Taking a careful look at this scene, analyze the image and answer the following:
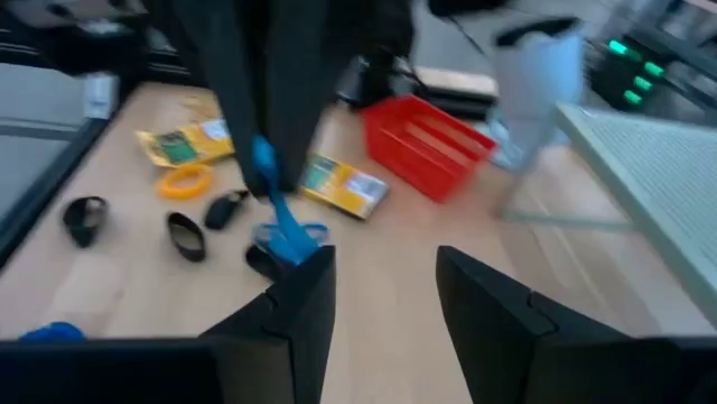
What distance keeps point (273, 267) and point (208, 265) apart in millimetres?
60

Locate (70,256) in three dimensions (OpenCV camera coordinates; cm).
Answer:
(-24.6, 4.8, 30.9)

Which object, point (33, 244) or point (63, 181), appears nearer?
point (33, 244)

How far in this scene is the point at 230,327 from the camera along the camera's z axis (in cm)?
6.0

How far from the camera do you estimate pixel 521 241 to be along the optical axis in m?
0.425

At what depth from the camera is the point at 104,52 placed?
0.470 ft

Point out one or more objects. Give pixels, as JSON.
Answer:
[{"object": "small blue plastic strip", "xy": [276, 204]}]

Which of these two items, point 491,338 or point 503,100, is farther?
point 503,100

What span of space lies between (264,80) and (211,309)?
25.9 cm

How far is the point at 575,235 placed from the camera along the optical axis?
0.451 metres

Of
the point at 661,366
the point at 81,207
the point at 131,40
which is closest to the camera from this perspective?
the point at 661,366

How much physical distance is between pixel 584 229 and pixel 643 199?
22.5cm

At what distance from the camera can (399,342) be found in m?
0.307

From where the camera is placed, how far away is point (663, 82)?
268.5 cm

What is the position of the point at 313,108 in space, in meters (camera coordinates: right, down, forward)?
(-0.011, -0.023, 0.091)

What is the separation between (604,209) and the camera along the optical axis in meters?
0.503

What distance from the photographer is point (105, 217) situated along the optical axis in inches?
13.57

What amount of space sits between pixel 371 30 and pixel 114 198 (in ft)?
1.201
